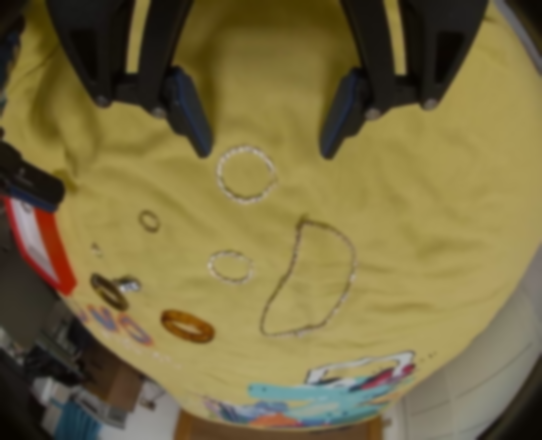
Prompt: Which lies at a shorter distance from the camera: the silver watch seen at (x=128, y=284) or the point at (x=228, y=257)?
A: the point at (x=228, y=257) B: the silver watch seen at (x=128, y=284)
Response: A

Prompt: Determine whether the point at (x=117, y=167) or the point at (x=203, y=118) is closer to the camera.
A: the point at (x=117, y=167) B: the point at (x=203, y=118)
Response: B

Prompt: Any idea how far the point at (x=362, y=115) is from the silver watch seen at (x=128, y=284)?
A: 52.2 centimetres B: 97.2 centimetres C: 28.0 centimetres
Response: C

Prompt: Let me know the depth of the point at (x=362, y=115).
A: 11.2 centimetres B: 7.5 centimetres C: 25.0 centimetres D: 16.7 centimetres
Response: B

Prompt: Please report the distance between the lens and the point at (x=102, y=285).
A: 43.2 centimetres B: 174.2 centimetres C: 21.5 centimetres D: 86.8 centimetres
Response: C

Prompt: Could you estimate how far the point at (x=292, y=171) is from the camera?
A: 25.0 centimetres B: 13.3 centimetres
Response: B

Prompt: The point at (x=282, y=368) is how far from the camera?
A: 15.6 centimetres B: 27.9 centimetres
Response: B

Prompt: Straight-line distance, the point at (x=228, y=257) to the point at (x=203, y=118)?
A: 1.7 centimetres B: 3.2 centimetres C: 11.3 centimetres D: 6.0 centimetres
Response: C

